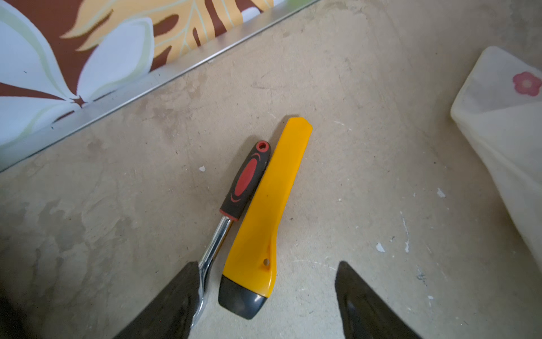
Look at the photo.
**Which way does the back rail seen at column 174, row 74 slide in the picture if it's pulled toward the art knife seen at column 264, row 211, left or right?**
right

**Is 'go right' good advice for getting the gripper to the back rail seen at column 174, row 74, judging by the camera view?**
no

